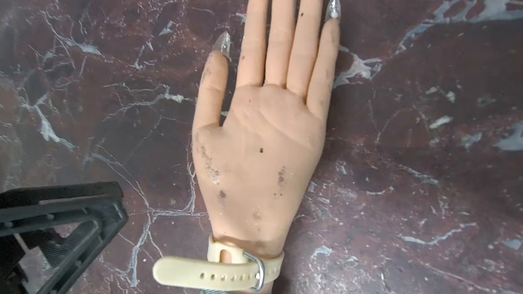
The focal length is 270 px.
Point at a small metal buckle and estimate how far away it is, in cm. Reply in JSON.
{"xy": [260, 281], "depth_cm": 15.9}
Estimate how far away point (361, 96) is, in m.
0.172
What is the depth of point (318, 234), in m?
0.190
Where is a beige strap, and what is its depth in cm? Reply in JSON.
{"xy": [176, 272], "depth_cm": 13.7}
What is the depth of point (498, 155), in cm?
14.5
